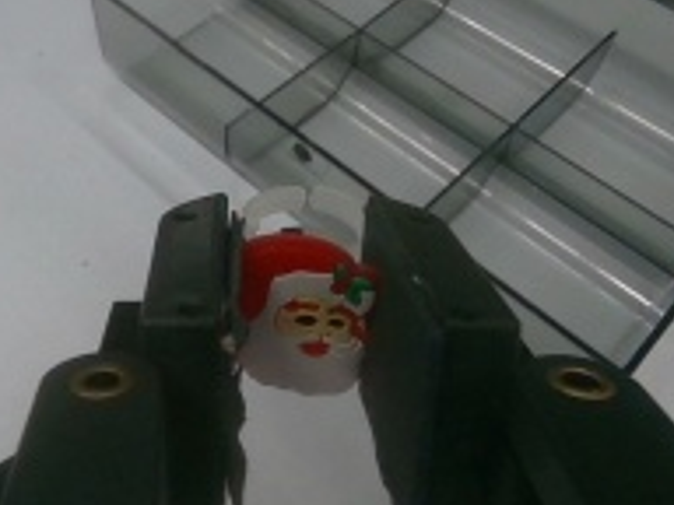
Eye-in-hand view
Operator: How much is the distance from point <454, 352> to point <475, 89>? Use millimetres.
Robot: 209 mm or so.
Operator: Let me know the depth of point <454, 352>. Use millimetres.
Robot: Maybe 72 mm.
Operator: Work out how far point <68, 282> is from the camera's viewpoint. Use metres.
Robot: I'd estimate 0.215 m.
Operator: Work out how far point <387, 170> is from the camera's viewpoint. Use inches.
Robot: It's roughly 9.8 in from the lens.
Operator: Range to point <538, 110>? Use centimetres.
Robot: Point <538, 110> sits about 24.1 cm away.
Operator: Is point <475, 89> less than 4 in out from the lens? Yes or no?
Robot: no
